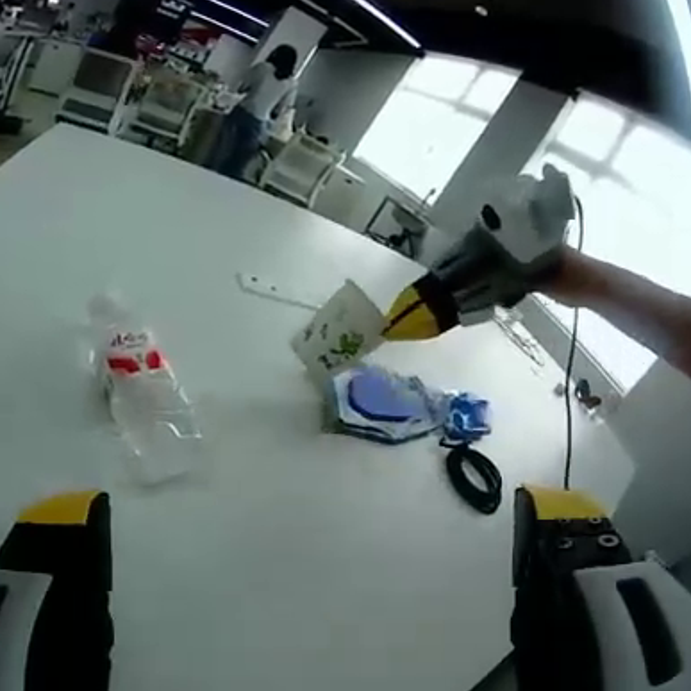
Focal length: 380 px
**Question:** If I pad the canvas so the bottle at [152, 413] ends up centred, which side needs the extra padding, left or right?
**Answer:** left

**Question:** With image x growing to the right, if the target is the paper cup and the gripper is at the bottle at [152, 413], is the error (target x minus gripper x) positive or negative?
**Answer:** positive

